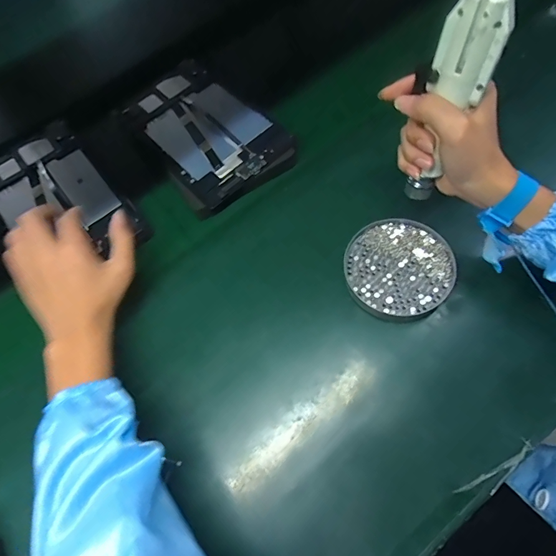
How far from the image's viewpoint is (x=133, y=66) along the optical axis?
1.492 m

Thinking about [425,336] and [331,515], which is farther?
[425,336]

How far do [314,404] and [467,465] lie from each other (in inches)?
5.85

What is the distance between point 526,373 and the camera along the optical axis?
0.377 meters

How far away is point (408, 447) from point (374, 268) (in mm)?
182

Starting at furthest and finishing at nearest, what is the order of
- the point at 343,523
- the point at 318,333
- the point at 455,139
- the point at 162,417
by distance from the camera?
1. the point at 318,333
2. the point at 162,417
3. the point at 343,523
4. the point at 455,139

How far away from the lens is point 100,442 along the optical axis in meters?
0.287

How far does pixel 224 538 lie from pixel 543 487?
309mm

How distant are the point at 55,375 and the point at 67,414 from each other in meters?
0.053

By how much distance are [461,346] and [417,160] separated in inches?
7.80

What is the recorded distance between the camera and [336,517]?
343 mm

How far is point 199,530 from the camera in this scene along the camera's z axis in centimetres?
34.3

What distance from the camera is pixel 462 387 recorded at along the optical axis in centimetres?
37.7

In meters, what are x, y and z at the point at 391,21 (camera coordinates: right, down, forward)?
(0.408, -0.919, 1.359)

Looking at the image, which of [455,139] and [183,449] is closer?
[455,139]

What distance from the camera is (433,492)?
34.3 centimetres

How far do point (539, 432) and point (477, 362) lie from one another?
0.078 meters

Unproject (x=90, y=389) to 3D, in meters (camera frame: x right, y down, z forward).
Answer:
(-0.156, 0.093, 0.315)

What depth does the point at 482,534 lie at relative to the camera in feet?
1.359

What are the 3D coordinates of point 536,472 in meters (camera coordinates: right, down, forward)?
(0.276, 0.207, 0.404)

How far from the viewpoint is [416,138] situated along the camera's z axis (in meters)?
0.331

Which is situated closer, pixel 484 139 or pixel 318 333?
pixel 484 139

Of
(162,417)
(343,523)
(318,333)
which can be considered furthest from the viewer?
(318,333)
